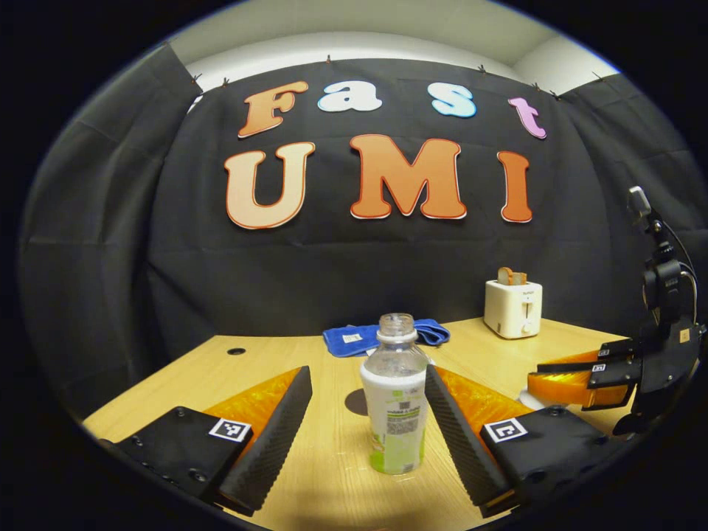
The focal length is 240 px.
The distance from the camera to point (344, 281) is 651 millimeters.
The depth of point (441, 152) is 610 millimeters.
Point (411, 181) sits 615 millimeters from the camera.
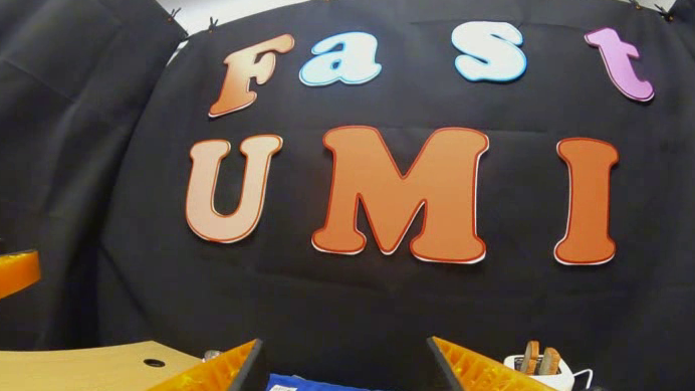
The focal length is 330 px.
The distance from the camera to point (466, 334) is 503 millimeters.
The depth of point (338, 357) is 565 millimeters.
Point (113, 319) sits 737 millimeters from the camera.
